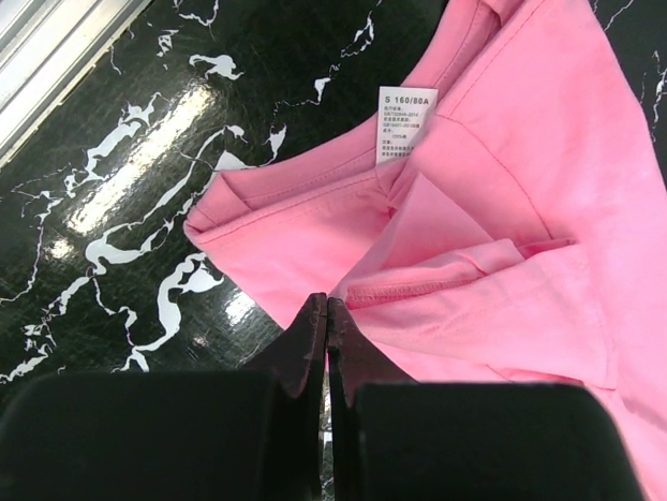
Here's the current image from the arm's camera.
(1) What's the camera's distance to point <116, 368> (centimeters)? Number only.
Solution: 23
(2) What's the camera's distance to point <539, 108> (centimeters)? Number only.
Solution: 22
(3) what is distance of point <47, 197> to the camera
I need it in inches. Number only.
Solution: 8
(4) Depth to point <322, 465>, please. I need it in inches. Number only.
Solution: 4
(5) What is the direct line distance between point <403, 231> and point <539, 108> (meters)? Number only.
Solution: 0.11
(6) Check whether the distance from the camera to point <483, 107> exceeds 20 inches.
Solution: No
